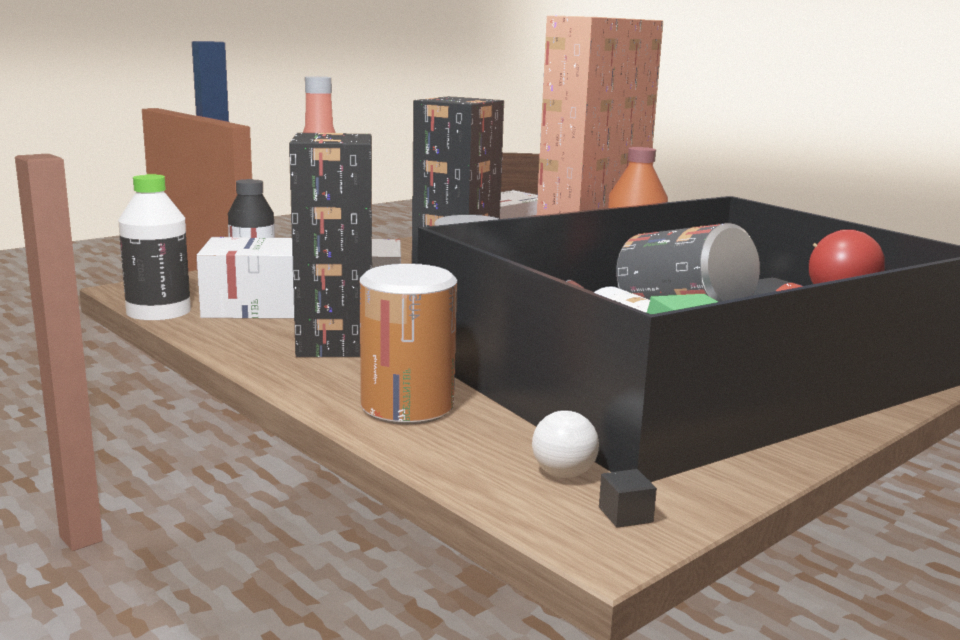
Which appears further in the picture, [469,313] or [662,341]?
[469,313]

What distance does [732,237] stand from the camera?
796 mm

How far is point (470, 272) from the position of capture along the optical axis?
770mm

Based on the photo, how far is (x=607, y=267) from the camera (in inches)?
37.98

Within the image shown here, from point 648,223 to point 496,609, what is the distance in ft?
4.040

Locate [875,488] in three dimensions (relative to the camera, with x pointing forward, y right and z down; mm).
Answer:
(2557, 1079, 460)

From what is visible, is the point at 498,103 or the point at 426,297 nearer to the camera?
the point at 426,297

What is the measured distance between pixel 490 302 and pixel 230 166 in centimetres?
292.0

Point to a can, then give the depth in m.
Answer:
[407, 343], 0.693 m

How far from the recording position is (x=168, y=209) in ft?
3.050

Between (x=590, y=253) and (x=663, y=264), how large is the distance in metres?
0.142

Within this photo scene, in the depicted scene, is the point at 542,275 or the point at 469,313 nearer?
the point at 542,275

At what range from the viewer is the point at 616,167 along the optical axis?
110.4 centimetres

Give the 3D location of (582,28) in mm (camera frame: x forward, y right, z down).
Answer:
(989, 108, -308)

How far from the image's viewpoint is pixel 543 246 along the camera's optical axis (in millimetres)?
911

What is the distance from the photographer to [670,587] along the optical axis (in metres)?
0.541

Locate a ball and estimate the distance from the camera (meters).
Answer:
(565, 444), 0.617 meters

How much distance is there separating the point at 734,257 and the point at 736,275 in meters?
0.015

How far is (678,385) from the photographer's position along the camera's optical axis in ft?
2.058
